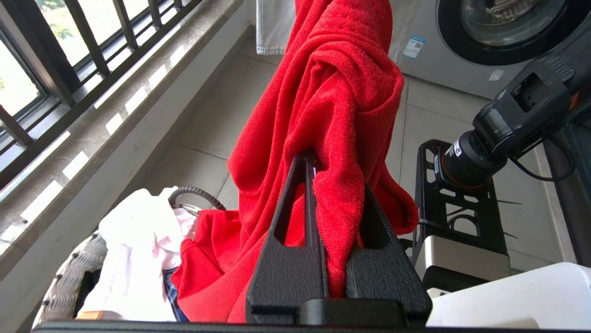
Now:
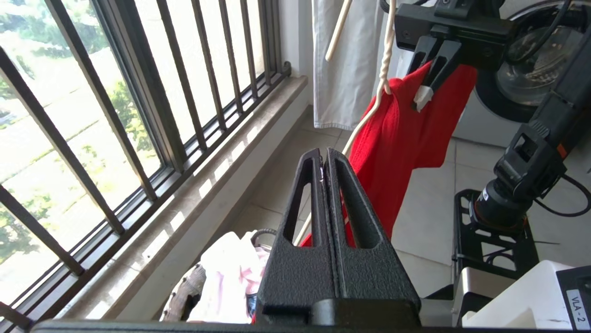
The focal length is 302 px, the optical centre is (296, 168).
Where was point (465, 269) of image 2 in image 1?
[429, 238]
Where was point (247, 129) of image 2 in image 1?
[169, 49]
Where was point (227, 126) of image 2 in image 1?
[139, 44]
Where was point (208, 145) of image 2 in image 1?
[112, 68]
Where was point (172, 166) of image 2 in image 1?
[57, 96]
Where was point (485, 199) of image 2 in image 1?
[456, 154]
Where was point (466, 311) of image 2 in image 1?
[426, 286]
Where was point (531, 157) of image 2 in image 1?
[533, 107]
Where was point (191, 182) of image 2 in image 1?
[90, 119]
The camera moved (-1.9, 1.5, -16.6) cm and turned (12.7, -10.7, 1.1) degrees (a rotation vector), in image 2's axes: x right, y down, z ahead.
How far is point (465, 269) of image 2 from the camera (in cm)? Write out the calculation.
Match in image 1: (429, 238)
Lens distortion: small
Corrected for the turn = (429, 238) rotated by (-12.7, 10.7, -1.1) degrees = (522, 323)
Shift in x = 522 − 465 = 57 px
Pixels from centre = 522 − 296 = 226 px
Depth = (focal length × move right − pixels from centre × move ahead) / shift = (302 × (-1.9) − 226 × (-16.6)) / 57 = (-573.8 − (-3751.6)) / 57 = 3177.8 / 57 = 55.8 cm
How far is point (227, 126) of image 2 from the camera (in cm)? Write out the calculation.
Match in image 1: (139, 44)
Lens distortion: small
Corrected for the turn = (139, 44) rotated by (-12.7, 10.7, -1.1) degrees = (210, 125)
Shift in x = 210 − 227 = -17 px
Pixels from centre = 210 − 296 = -86 px
Depth = (focal length × move right − pixels from centre × move ahead) / shift = (302 × (-1.9) − (-86) × (-16.6)) / (-17) = (-573.8 − 1427.6) / (-17) = -2001.4 / (-17) = 117.7 cm
